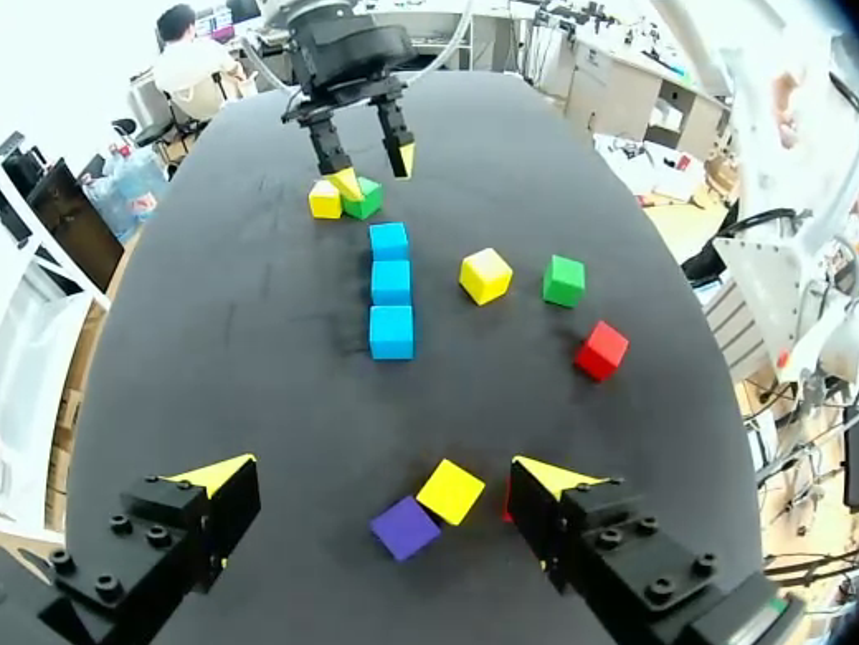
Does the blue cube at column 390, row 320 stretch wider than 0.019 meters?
yes
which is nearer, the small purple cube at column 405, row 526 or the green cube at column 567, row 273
I'd say the small purple cube.
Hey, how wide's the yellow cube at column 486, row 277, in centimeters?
3.9 centimeters, roughly.
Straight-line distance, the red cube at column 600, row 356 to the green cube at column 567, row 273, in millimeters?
Somewhere around 78 millimeters.
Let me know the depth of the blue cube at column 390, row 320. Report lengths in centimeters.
The depth is 25.0 centimeters.
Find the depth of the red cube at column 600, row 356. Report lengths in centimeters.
The depth is 22.4 centimeters.
